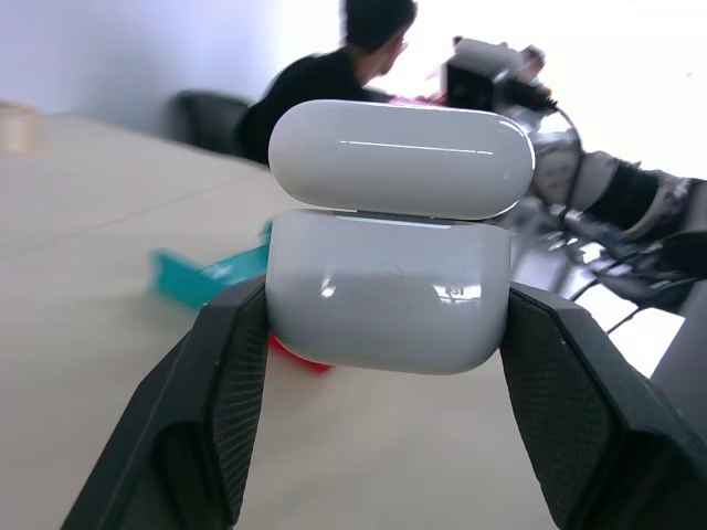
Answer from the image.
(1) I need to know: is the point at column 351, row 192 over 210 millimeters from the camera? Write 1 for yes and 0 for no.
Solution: 0
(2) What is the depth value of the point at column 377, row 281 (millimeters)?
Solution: 86
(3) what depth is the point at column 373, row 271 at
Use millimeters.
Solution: 87
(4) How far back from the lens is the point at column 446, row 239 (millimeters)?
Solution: 88
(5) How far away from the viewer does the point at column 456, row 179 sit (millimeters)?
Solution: 84
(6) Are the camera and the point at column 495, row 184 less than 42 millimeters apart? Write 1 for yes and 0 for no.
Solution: 0
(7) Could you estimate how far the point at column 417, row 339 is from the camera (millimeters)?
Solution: 84
